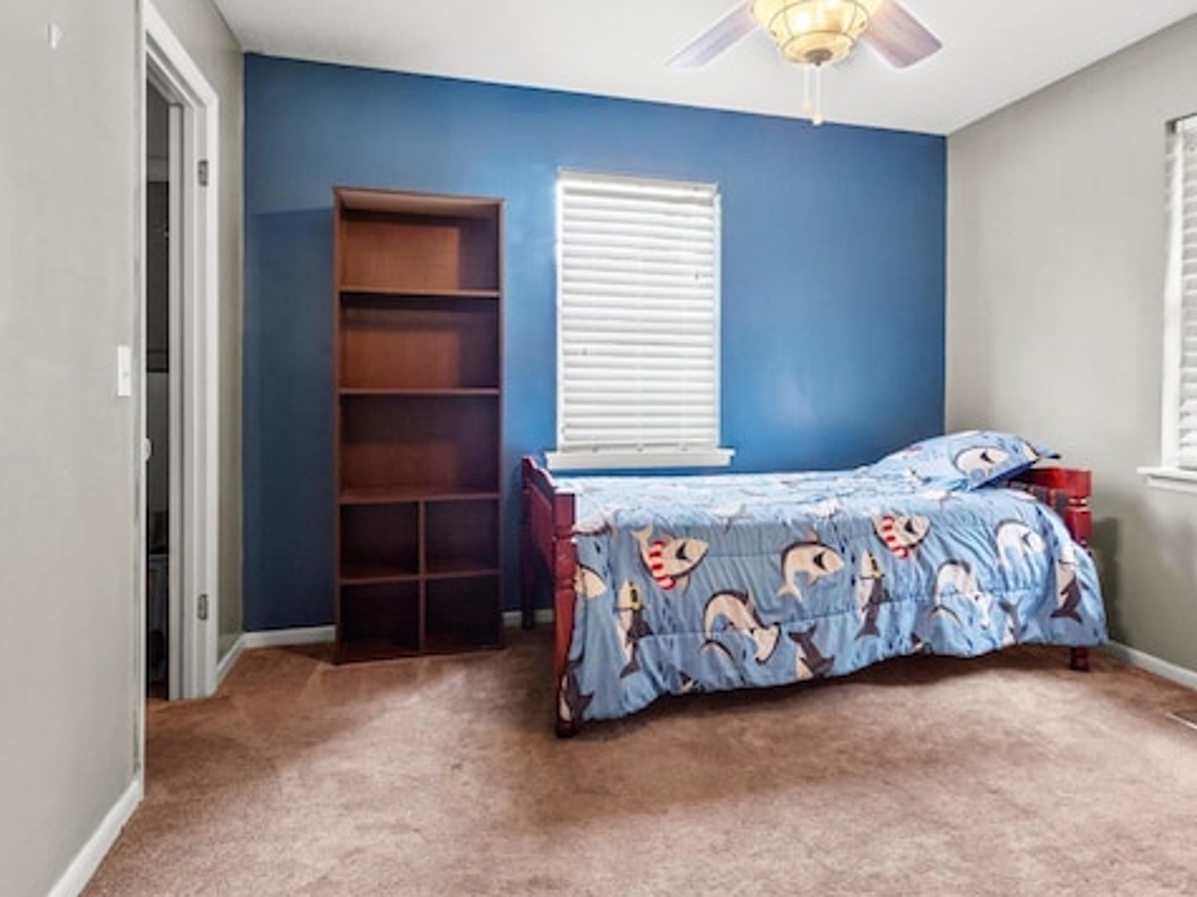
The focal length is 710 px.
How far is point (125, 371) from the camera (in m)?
1.887
